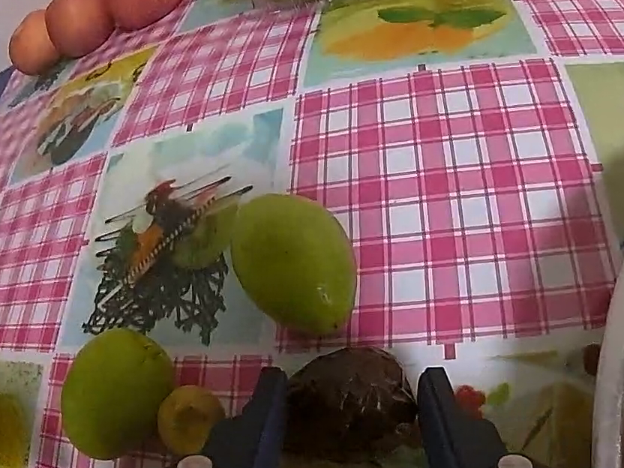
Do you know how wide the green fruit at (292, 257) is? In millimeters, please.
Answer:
43
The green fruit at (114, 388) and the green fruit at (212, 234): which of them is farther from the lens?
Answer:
green fruit at (212, 234)
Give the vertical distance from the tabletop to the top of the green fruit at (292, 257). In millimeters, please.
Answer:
33
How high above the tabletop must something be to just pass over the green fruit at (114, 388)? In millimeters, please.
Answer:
36
